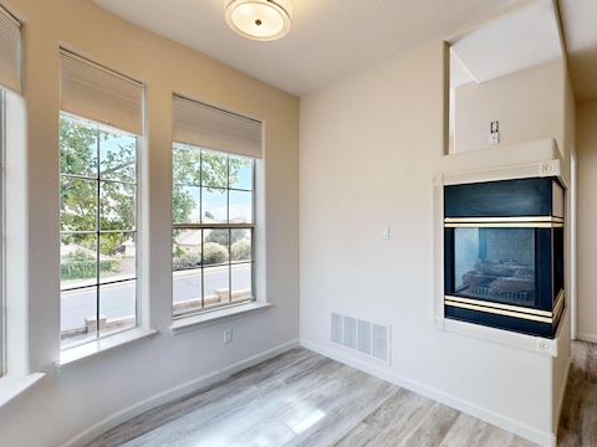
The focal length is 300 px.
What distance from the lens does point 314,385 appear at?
267cm

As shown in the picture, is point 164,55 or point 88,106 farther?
point 164,55

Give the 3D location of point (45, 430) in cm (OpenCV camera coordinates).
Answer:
(-144, 117, 169)

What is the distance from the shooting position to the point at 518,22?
214 centimetres

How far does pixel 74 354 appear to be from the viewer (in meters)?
1.87

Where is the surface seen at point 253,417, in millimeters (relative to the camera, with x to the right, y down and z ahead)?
(-336, 1425, 2213)

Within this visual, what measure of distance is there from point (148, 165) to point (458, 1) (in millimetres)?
2437

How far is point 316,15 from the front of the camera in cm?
215

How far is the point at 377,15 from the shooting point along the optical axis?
2.17 m

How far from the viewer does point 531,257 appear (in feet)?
6.61

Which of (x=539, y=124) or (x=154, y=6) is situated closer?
(x=154, y=6)

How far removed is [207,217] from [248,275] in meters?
0.77

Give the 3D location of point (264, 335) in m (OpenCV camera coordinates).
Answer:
(-0.36, 1.17, 3.14)

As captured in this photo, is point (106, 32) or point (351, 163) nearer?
point (106, 32)

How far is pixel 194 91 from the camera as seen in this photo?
258 cm

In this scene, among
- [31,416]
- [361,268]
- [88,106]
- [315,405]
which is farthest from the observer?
[361,268]

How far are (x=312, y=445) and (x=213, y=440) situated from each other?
2.13 feet

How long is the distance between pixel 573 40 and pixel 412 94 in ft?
4.15

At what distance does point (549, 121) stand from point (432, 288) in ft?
5.31

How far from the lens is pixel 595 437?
6.76 feet

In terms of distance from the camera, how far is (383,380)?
9.08ft

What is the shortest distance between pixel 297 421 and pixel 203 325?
3.51 feet

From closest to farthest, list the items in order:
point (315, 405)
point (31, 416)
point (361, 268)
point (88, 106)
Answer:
point (31, 416) → point (88, 106) → point (315, 405) → point (361, 268)
